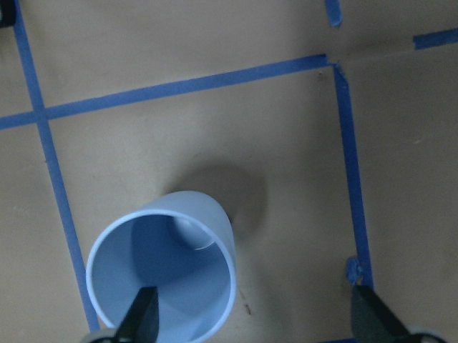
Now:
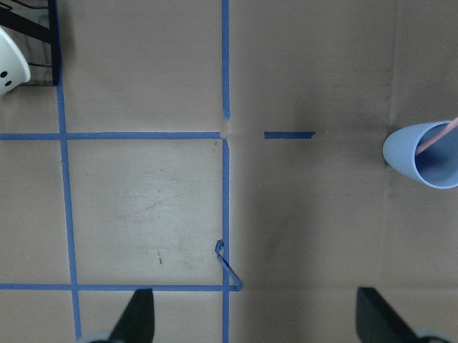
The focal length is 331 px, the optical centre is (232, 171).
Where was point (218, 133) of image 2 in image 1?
[323, 57]
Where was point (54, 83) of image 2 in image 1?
[6, 21]
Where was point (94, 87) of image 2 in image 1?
[80, 12]
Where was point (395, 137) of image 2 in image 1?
out of view
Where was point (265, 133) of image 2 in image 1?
[416, 39]
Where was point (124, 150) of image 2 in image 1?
[153, 120]
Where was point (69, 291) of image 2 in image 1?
out of view
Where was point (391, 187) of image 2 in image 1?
out of view
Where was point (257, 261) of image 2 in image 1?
[425, 286]
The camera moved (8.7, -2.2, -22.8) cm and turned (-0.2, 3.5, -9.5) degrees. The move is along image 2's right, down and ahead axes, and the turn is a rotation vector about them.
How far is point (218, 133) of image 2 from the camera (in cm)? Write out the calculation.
Same point in image 1: (323, 57)
Lens distortion: small
With the camera's turn undone = (323, 57) rotated by (0.2, -3.5, 9.5) degrees = (319, 72)
Parallax in x = 319 − 218 = 101 px
Pixels from centre = 319 − 232 = 87 px
Depth = (focal length × move right − pixels from centre × move ahead) ÷ parallax = (331 × 8.7 − 87 × (-22.8)) ÷ 101 = (2879.7 − (-1983.6)) ÷ 101 = 4863.3 ÷ 101 = 48.2 cm
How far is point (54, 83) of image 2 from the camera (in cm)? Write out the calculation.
Same point in image 1: (6, 21)
Lens distortion: small
With the camera's turn undone = (6, 21) rotated by (0.2, -3.5, 9.5) degrees = (5, -25)
Parallax in y = -25 − 83 = -108 px
Pixels from centre = -25 − 171 = -196 px
Depth = (focal length × move down − pixels from centre × move ahead) ÷ parallax = (331 × (-2.2) − (-196) × (-22.8)) ÷ (-108) = (-728.2 − 4468.8) ÷ (-108) = -5197 ÷ (-108) = 48.1 cm
